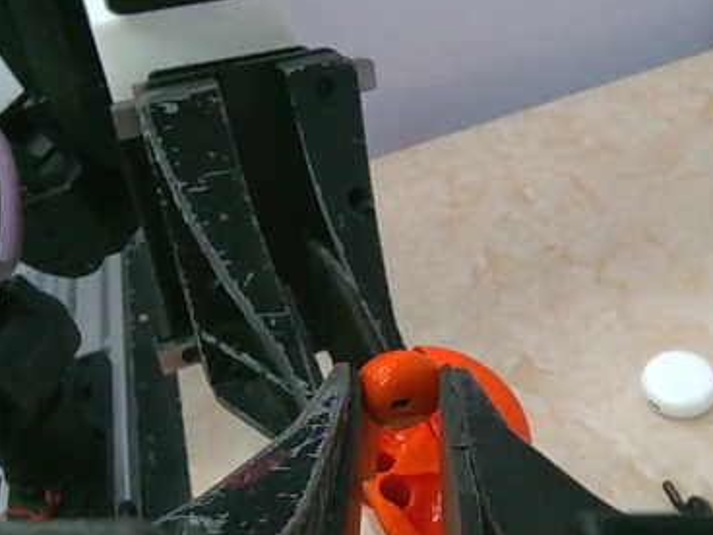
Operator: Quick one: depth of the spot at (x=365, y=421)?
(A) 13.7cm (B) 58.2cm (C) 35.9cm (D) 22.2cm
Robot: A
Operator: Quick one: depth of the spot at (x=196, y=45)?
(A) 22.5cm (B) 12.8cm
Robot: A
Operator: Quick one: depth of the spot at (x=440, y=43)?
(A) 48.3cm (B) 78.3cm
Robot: B
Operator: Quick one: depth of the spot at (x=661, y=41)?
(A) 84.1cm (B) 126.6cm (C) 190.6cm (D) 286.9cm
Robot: A
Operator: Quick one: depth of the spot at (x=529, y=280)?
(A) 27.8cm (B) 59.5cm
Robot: B
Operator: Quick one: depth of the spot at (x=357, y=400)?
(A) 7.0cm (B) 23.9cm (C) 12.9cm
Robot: C
